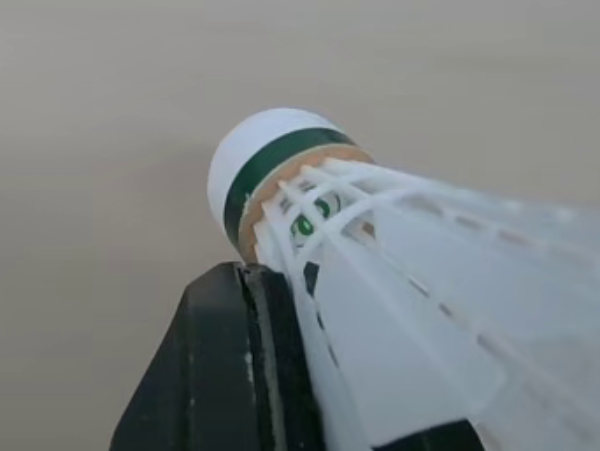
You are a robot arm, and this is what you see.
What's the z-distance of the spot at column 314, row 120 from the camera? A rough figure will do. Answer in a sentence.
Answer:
The camera sees the spot at column 314, row 120 at a depth of 5 in.
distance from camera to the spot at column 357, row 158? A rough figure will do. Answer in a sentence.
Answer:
In camera coordinates, the spot at column 357, row 158 has a depth of 4 in.
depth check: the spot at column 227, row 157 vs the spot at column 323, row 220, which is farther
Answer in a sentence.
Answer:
Checking the spot at column 227, row 157 against the spot at column 323, row 220, the farther from the camera turns out to be the spot at column 227, row 157.
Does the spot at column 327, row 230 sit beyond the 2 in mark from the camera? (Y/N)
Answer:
Y
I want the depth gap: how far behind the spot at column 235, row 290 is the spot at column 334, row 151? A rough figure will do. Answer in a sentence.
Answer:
The depth of the spot at column 334, row 151 exceeds that of the spot at column 235, row 290 by 1 in.
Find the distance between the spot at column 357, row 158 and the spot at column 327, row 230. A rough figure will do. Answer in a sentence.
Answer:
From the spot at column 357, row 158 to the spot at column 327, row 230 it is 1 in.
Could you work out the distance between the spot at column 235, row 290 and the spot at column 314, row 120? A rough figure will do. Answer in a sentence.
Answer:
Measured point to point, the spot at column 235, row 290 and the spot at column 314, row 120 are 2 in apart.
